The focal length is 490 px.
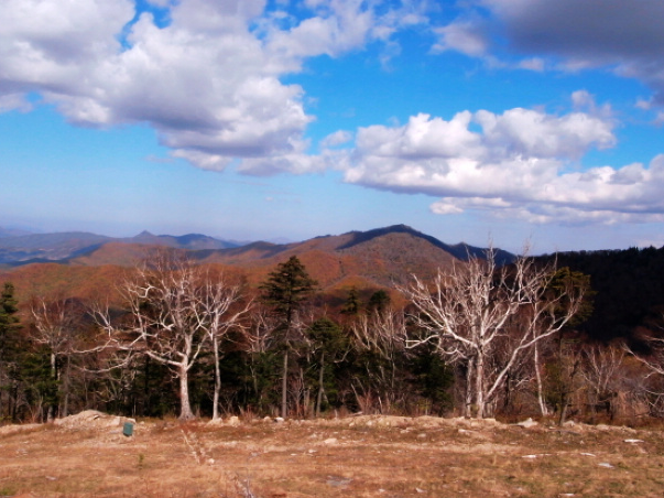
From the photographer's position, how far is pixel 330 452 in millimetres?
13072

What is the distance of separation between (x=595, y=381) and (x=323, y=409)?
20.2 meters

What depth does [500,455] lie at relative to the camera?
11.7 meters

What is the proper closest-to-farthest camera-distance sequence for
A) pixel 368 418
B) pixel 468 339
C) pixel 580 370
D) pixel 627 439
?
1. pixel 627 439
2. pixel 368 418
3. pixel 468 339
4. pixel 580 370

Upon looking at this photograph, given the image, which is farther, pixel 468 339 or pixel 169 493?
pixel 468 339

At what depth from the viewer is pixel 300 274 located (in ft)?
98.8

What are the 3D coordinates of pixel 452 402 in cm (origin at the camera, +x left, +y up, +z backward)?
(-852, -1093, -3490)

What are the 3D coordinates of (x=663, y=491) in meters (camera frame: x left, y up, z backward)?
(-5.78, -4.24, -8.51)

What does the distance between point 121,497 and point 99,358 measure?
102ft

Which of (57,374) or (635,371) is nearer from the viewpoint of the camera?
(57,374)

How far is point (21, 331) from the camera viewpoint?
120 ft

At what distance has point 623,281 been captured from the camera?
250 ft

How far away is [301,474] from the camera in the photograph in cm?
1075

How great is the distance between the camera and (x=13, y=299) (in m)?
34.6

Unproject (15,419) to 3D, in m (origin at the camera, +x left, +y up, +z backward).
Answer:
(20.97, -11.33, -33.29)

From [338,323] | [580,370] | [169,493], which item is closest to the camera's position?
[169,493]

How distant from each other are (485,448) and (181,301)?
16.0 m

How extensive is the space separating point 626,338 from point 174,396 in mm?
50466

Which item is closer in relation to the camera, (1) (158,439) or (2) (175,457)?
(2) (175,457)

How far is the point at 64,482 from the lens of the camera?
35.5 feet

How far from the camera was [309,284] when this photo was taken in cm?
3044

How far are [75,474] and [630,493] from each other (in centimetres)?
1166

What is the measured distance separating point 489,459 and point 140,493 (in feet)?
24.6
